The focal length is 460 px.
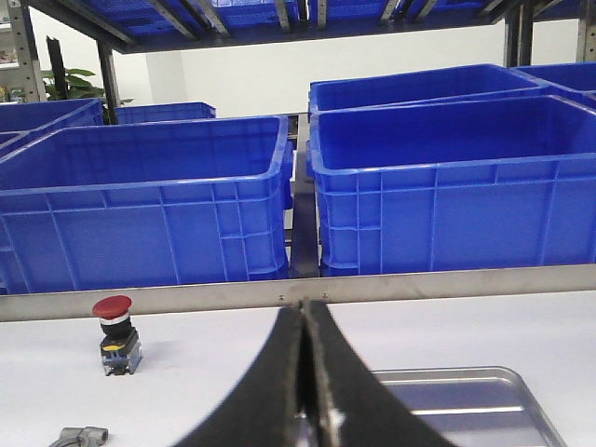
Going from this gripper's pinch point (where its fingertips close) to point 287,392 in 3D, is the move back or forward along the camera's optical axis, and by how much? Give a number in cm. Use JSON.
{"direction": "back", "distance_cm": 4.1}

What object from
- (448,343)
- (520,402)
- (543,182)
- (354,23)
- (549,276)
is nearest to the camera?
(520,402)

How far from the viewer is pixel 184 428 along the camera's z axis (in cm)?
40.2

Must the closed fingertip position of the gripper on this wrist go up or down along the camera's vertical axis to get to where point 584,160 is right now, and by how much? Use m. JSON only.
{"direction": "up", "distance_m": 0.091}

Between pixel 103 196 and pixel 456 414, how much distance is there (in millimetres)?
446

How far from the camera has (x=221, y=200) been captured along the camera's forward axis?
1.818ft

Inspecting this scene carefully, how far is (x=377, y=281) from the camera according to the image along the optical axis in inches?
23.09

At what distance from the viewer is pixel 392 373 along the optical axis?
17.24 inches

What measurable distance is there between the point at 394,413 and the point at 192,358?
0.470 meters

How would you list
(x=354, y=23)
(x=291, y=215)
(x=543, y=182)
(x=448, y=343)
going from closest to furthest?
1. (x=448, y=343)
2. (x=543, y=182)
3. (x=291, y=215)
4. (x=354, y=23)

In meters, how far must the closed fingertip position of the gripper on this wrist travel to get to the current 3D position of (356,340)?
0.415

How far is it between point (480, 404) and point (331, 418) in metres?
0.387

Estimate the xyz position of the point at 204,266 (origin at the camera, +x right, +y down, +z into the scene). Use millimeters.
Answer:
(-119, 70, 600)

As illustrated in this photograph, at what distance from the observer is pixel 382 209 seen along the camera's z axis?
0.553m

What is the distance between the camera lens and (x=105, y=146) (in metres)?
0.846

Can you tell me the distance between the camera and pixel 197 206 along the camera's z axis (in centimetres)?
56.0

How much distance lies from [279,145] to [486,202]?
11.22 inches

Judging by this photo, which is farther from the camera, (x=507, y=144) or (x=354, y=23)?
(x=354, y=23)

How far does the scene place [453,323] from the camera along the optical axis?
529 millimetres

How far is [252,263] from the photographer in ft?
1.953

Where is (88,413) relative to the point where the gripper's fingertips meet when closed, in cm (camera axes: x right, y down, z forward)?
(-19.5, 15.5, 31.5)

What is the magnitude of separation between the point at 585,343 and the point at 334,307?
0.271 meters

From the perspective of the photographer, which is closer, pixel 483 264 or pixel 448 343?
pixel 448 343

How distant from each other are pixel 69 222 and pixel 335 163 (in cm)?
45.7

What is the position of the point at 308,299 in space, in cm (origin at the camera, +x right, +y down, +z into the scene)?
(1.7, 11.3, 59.7)

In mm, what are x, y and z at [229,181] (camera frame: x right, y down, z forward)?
(-78, -38, 541)
